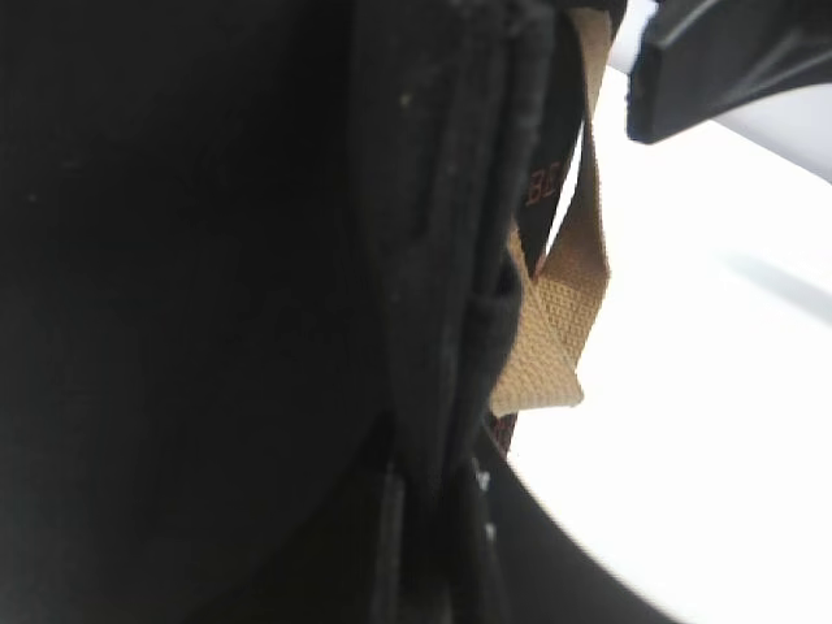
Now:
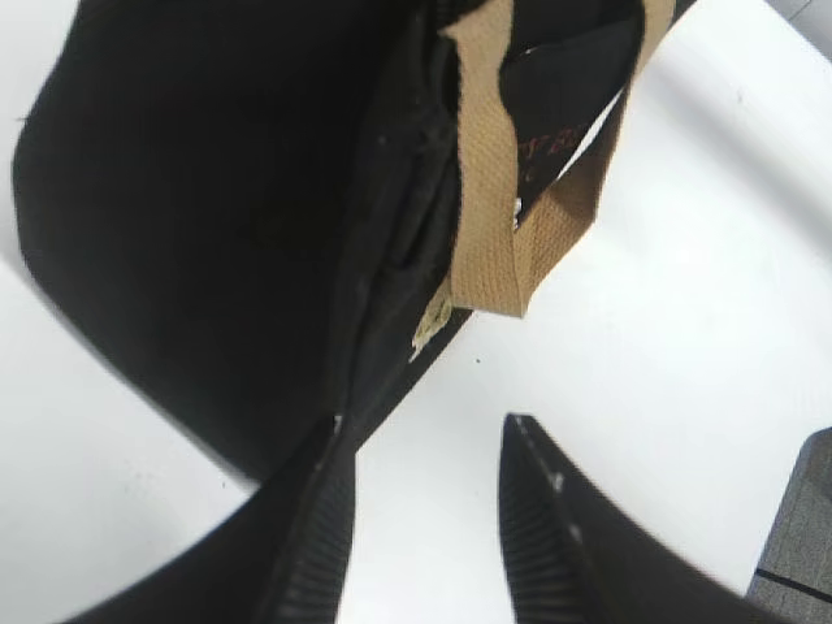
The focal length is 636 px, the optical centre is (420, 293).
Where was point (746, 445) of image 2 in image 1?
out of view
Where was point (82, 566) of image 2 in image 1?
out of view
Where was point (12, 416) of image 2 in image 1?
out of view
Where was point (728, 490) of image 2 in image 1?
out of view
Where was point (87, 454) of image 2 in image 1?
out of view
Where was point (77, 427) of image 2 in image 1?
out of view
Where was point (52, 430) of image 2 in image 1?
out of view
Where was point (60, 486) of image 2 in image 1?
out of view
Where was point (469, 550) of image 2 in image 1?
out of view
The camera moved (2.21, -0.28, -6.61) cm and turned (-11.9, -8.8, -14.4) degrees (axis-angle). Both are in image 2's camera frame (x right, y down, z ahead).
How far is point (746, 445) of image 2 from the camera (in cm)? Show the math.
Same point in image 1: out of view, so can't triangulate
Depth by eye: about 28.9 cm
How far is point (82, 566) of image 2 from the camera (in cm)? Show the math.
Same point in image 1: out of view, so can't triangulate
Depth by eye: about 16.8 cm
